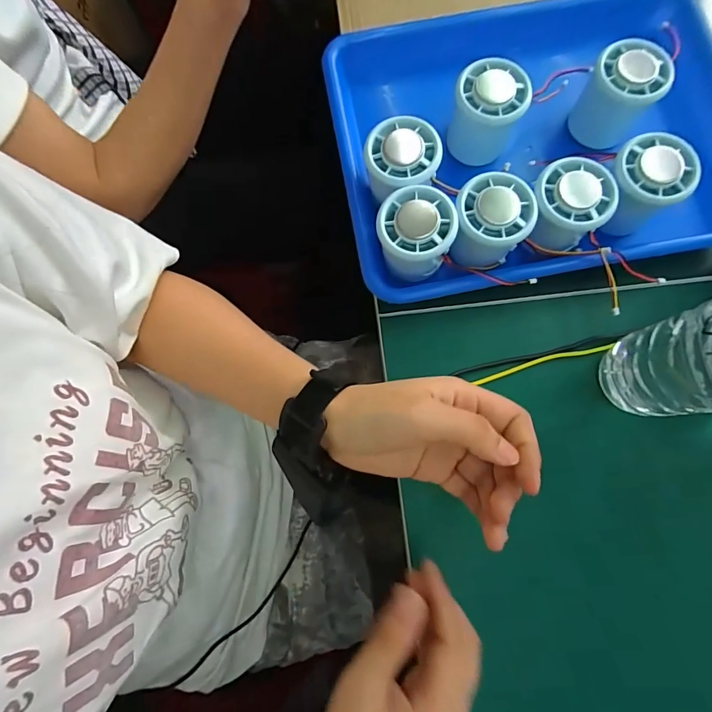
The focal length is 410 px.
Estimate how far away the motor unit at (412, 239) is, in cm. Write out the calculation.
Endpoints: (415, 185), (415, 282)
True span ≈ 7.3 cm
Span in the image = 282 − 185 = 97 px
Depth = focal length × true span ÷ span in the image = 410 × 7.3 ÷ 97 = 30.9 cm
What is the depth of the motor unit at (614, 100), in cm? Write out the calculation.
Endpoints: (660, 46), (573, 138)
True span ≈ 10.5 cm
Span in the image = √((660 − 573)² + (138 − 46)²) = 127 px
Depth = focal length × true span ÷ span in the image = 410 × 10.5 ÷ 127 = 33.9 cm
